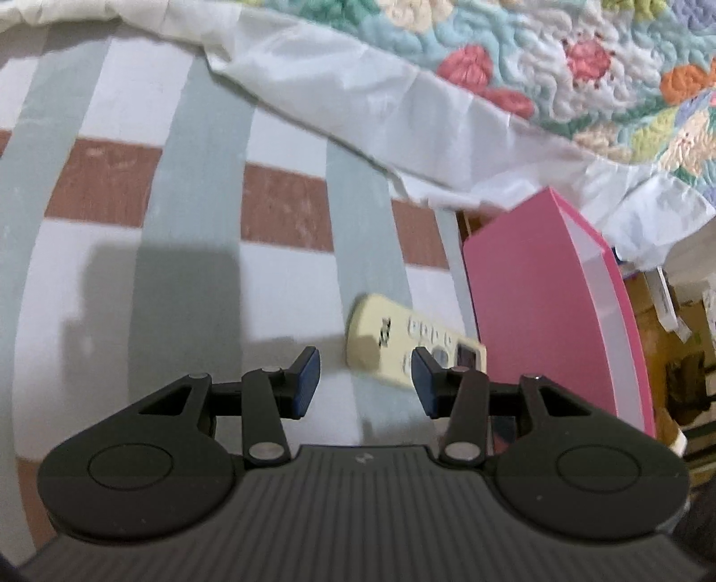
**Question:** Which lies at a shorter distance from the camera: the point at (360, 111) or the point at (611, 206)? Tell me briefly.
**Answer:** The point at (360, 111) is in front.

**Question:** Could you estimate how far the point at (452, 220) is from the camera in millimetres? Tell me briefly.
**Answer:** I'd say 341 millimetres.

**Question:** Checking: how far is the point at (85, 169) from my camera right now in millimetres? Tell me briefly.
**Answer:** The camera is 155 millimetres from the point at (85, 169).

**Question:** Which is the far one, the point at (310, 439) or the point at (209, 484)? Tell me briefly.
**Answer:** The point at (310, 439) is the farther one.

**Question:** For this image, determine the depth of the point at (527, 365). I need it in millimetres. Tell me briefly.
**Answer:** Maybe 237 millimetres.

